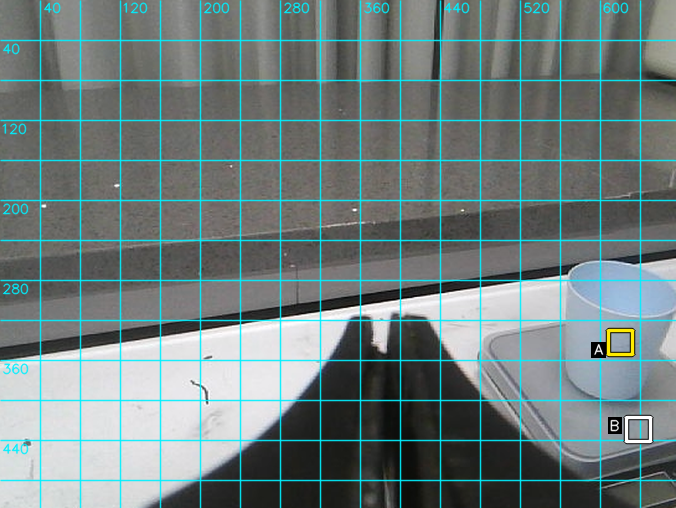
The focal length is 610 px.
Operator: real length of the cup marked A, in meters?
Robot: 0.102 m.
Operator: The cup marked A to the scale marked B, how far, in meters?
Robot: 0.066 m.
